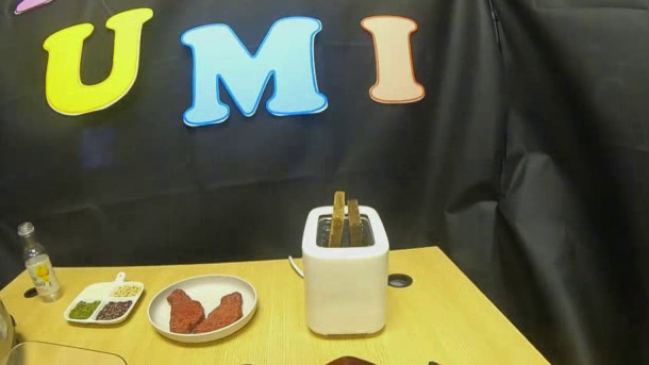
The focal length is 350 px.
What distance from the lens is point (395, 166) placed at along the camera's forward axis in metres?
0.965

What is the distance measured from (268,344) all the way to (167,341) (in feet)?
0.564

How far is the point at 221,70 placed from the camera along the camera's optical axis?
0.815m

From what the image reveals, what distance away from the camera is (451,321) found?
471 millimetres

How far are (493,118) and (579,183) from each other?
0.357 meters

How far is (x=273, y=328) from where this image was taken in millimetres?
493

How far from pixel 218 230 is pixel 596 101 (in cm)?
102.4

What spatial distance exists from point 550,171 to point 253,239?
32.51 inches

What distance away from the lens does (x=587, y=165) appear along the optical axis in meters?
0.635

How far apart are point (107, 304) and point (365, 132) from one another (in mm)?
789

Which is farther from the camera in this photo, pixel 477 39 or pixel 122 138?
pixel 477 39

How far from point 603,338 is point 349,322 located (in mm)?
609

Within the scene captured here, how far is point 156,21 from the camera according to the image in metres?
0.744

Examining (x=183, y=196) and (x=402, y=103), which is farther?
(x=402, y=103)

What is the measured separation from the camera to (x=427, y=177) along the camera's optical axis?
989 millimetres

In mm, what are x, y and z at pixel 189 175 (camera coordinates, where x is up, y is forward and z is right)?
(30, 834, -346)

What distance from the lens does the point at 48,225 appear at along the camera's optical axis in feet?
2.363

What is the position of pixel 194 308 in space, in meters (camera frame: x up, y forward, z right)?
(-0.241, 0.530, -0.233)

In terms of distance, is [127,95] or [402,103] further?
[402,103]

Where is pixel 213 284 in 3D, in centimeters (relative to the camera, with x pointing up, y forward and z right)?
(-22.0, 61.4, -22.0)

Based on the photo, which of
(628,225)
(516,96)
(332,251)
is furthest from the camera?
(516,96)

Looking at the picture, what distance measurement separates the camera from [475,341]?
415 mm

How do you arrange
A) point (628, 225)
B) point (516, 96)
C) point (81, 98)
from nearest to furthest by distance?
point (628, 225) → point (81, 98) → point (516, 96)
